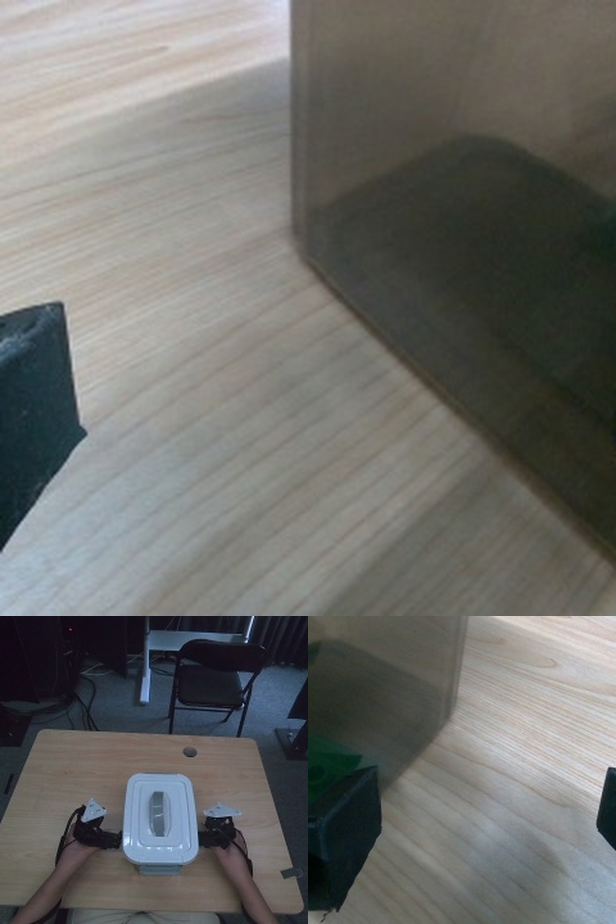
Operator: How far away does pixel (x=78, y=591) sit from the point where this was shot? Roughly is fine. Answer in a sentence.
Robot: The camera is separated from pixel (x=78, y=591) by 0.12 m.
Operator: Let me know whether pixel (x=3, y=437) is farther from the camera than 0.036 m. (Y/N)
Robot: Y
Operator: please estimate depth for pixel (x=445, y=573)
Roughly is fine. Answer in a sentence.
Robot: Pixel (x=445, y=573) lies at roughly 0.13 m from the camera.
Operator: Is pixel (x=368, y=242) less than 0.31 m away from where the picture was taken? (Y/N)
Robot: Y
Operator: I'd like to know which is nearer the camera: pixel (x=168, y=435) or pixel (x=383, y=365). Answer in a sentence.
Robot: From the camera's viewpoint, the closer of pixel (x=168, y=435) and pixel (x=383, y=365) is pixel (x=168, y=435).
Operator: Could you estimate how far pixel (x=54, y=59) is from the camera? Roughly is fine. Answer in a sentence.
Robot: The camera sees pixel (x=54, y=59) at a depth of 0.25 m.
